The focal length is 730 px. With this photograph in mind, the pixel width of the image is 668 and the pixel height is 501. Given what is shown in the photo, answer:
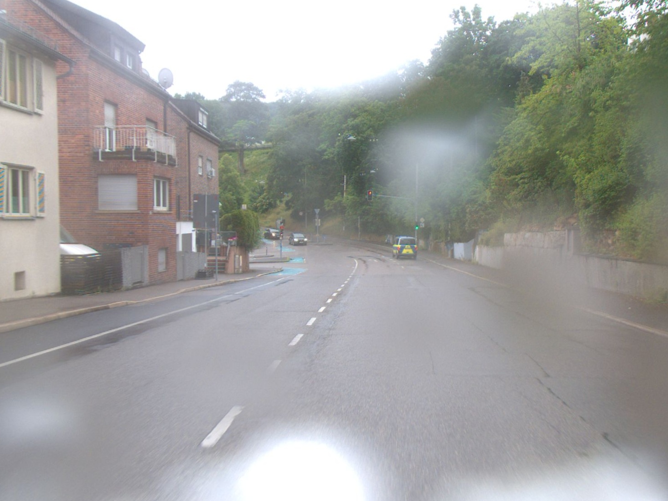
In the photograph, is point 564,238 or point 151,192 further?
point 564,238

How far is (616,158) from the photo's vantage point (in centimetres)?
2472

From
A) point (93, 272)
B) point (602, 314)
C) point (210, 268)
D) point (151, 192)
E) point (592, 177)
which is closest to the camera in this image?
point (602, 314)

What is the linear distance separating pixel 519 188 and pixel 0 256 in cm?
2495

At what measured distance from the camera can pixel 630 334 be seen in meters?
13.0

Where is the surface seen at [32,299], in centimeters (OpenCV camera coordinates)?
(-774, 121, 1931)

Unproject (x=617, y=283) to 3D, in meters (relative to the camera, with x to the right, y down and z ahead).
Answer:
(8.62, 0.95, 21.85)

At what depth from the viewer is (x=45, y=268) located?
20789mm

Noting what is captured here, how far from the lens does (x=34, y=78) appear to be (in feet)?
65.9

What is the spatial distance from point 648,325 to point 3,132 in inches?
612

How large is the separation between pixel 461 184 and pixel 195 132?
73.9 feet

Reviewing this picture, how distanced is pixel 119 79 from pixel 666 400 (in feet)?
89.5

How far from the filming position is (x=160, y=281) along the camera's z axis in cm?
2937

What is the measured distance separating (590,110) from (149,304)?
62.5 feet

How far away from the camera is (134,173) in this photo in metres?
28.0

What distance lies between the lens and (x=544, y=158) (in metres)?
36.0

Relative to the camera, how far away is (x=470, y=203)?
56.9 meters

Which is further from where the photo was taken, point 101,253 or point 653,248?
point 101,253

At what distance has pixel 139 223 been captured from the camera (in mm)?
27985

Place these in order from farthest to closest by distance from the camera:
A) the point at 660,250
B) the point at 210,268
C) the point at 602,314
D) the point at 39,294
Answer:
1. the point at 210,268
2. the point at 39,294
3. the point at 660,250
4. the point at 602,314

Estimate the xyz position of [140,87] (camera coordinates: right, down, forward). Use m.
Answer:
(-8.58, -6.90, 33.03)

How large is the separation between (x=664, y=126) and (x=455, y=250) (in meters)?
48.2

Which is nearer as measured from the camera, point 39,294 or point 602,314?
point 602,314
